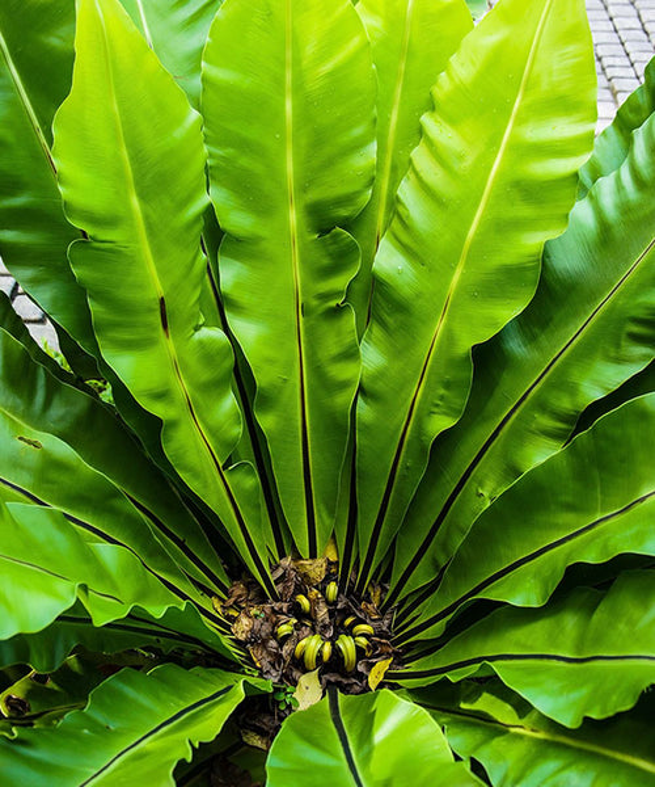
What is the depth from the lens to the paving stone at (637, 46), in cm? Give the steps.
Edges: (624, 45), (654, 48)
Physical size parallel to the image plane ≈ 11.7 cm
Size in the image = √((654 − 624)² + (48 − 45)²) = 30 px
Focal length ≈ 820 px
Distance = focal length × physical size / size in the image = 820 × 11.7 / 30 = 319.8 cm
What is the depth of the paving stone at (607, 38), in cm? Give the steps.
Edges: (593, 39), (619, 39)
Physical size parallel to the image plane ≈ 10.2 cm
Size in the image = 619 − 593 = 26 px
Distance = focal length × physical size / size in the image = 820 × 10.2 / 26 = 321.7 cm
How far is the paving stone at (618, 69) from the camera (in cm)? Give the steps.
Edges: (603, 69), (633, 69)
Physical size parallel to the image plane ≈ 10.7 cm
Size in the image = 633 − 603 = 30 px
Distance = focal length × physical size / size in the image = 820 × 10.7 / 30 = 292.5 cm
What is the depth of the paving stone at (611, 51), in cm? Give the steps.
Edges: (595, 52), (625, 52)
Physical size parallel to the image plane ≈ 11.3 cm
Size in the image = 625 − 595 = 30 px
Distance = focal length × physical size / size in the image = 820 × 11.3 / 30 = 308.9 cm
